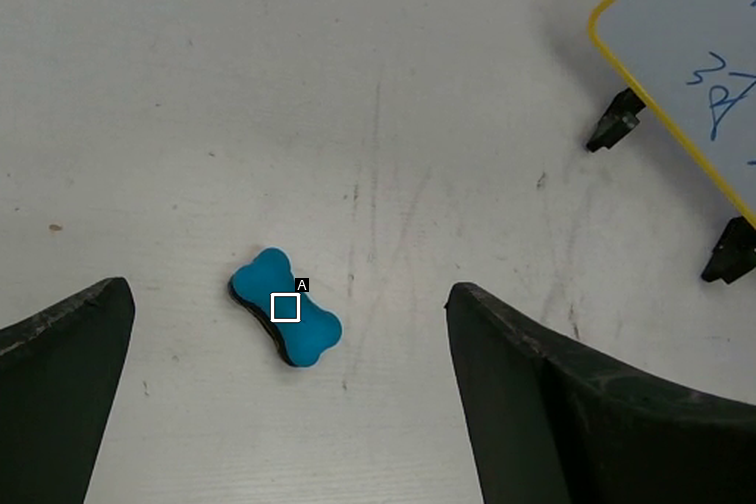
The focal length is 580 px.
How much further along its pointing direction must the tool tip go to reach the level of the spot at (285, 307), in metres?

0.100

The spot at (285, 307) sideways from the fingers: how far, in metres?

left: 0.009

